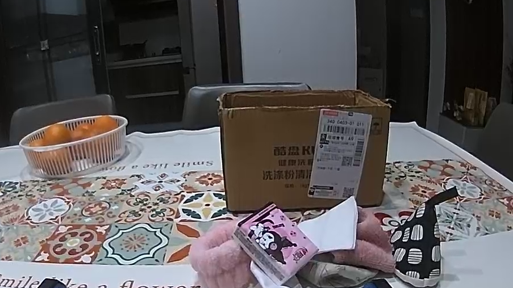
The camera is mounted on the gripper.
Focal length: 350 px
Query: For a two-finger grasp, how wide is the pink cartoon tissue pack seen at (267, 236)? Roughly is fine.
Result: approximately 7 cm
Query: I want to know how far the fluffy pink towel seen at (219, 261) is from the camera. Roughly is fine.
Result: approximately 32 cm
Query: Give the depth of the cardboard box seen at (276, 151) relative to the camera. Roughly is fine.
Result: approximately 45 cm
